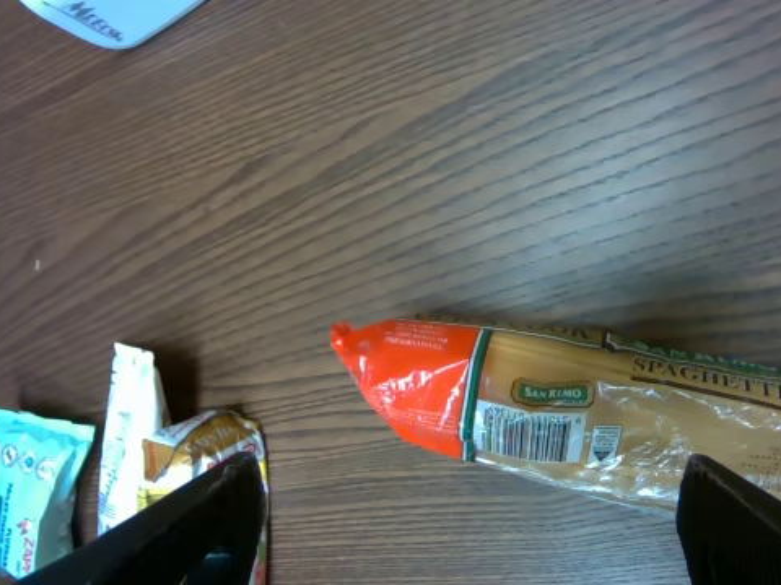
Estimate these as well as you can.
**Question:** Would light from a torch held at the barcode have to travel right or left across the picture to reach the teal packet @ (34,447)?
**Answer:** Left

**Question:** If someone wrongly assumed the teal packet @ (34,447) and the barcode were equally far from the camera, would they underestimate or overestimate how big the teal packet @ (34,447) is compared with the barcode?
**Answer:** Underestimate

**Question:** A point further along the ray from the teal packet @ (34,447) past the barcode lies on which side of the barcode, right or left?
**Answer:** Right

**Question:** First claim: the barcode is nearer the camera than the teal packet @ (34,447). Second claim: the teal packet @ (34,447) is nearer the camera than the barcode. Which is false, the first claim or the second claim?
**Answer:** The second claim

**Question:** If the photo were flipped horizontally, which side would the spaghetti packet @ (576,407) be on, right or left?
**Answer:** Left

